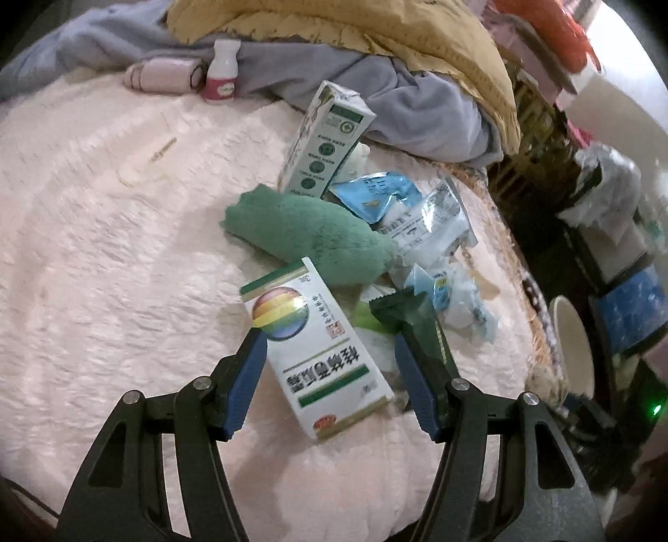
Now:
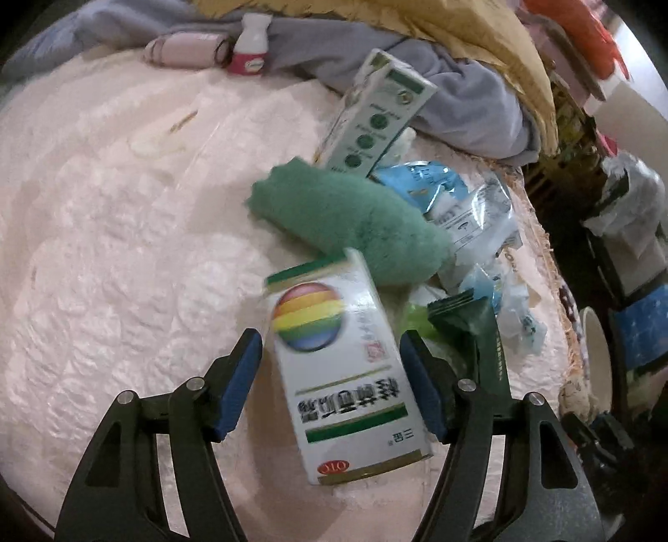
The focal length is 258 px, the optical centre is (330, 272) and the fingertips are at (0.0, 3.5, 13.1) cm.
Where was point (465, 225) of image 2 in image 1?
[414, 230]
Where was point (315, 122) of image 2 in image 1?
[281, 144]
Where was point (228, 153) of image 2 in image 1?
[204, 179]
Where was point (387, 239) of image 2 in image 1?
[336, 249]
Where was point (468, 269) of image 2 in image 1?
[410, 269]
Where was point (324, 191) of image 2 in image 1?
[283, 212]
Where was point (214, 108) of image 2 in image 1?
[191, 135]
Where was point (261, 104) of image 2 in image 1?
[232, 129]
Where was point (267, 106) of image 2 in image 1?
[238, 131]
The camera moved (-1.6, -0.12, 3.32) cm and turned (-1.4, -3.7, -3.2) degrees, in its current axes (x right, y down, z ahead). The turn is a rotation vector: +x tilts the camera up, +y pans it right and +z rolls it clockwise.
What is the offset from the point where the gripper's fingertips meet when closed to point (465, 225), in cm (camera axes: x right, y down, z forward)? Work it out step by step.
In image 1: (414, 230)
Lens distortion: too large to triangulate
Depth ≈ 18.3 cm
Right of the camera ≈ 10.8 cm
Down from the camera ≈ -3.7 cm
From the fingertips = (right, down, depth) − fingertips = (10.8, -3.7, 18.3) − (0.0, 3.5, 13.1) = (10.8, -7.2, 5.2) cm
Is that point where the fingertips would close? no
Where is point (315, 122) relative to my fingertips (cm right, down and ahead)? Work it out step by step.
In image 1: (281, 144)
Lens distortion: too large to triangulate
Depth ≈ 25.3 cm
Right of the camera ≈ -1.8 cm
Down from the camera ≈ -16.8 cm
From the fingertips = (right, down, depth) − fingertips = (-1.8, -16.8, 25.3) − (0.0, 3.5, 13.1) = (-1.8, -20.3, 12.2) cm
Is that point where the fingertips would close? no
